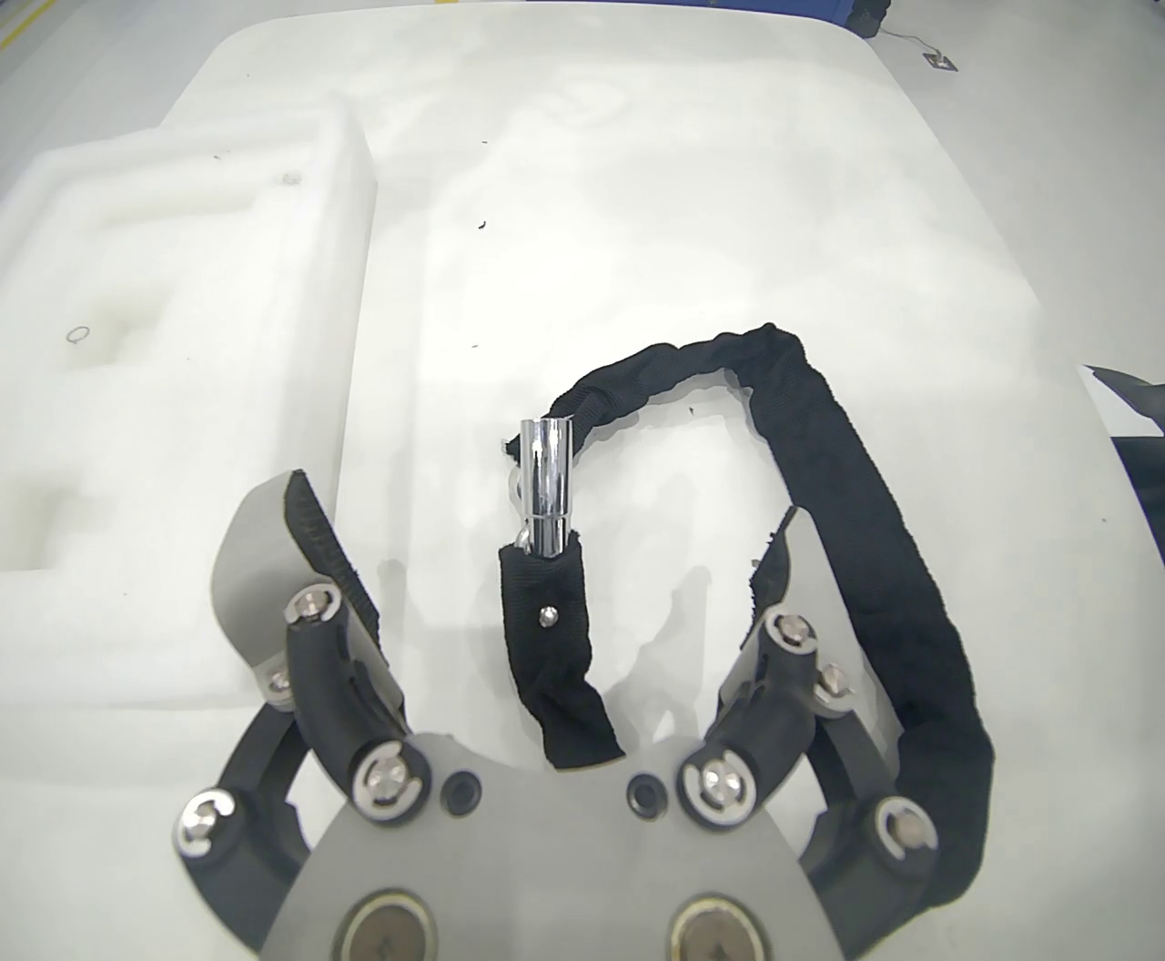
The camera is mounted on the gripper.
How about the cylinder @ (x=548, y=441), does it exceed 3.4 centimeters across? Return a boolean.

False

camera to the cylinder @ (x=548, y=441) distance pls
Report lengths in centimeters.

About 15.0 centimeters.

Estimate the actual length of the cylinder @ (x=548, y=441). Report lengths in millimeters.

Around 47 millimeters, longest side.

